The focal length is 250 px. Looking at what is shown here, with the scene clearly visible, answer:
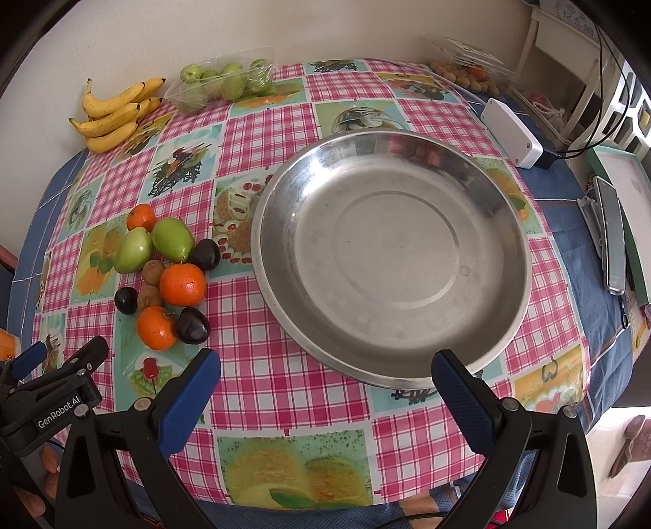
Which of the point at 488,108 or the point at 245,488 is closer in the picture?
the point at 245,488

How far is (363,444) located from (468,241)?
19.4cm

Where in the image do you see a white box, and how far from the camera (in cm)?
[512,134], 22.5 cm

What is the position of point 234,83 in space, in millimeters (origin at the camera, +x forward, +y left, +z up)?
(275, 138, 300)

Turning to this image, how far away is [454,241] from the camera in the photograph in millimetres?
205

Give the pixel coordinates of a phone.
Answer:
(612, 236)

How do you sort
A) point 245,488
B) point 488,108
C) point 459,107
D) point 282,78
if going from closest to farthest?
point 245,488 < point 488,108 < point 459,107 < point 282,78

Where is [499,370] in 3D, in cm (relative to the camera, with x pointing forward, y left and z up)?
(16.0, -14.6, -7.6)

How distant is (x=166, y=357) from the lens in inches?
7.07

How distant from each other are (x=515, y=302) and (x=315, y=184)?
8.03 inches

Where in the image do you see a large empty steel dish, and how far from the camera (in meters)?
(390, 260), 0.202 meters

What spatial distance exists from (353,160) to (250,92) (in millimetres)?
241

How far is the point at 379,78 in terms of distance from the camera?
31.8 cm

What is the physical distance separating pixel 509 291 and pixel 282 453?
0.719ft

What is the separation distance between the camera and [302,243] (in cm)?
21.0

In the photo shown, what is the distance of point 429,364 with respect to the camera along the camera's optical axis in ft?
0.512

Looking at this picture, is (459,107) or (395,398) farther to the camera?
(459,107)

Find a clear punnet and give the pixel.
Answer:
(464, 61)

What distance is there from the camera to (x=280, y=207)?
20.1cm

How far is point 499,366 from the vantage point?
16.2cm

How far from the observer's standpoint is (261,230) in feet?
0.596
